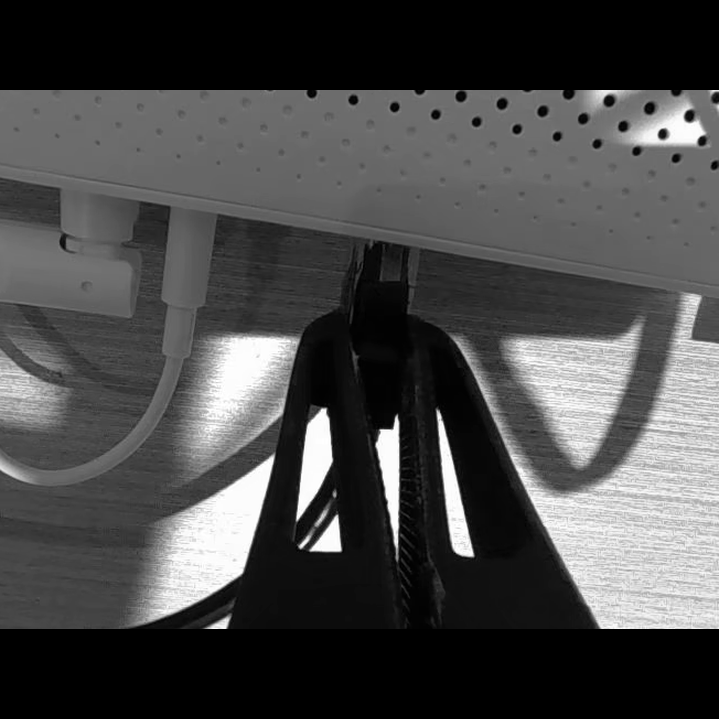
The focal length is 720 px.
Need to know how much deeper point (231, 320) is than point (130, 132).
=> About 4.8 centimetres.
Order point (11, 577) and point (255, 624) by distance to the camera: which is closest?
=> Point (255, 624) is closer to the camera.
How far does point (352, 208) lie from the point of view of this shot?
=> About 11.2 centimetres.
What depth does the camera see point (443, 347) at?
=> Estimated at 11.6 centimetres.
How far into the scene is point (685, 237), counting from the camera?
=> It's roughly 11.6 centimetres from the lens.
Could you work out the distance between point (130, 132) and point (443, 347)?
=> It comes to 5.9 centimetres.
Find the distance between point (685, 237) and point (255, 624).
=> Roughly 8.8 centimetres in a straight line.
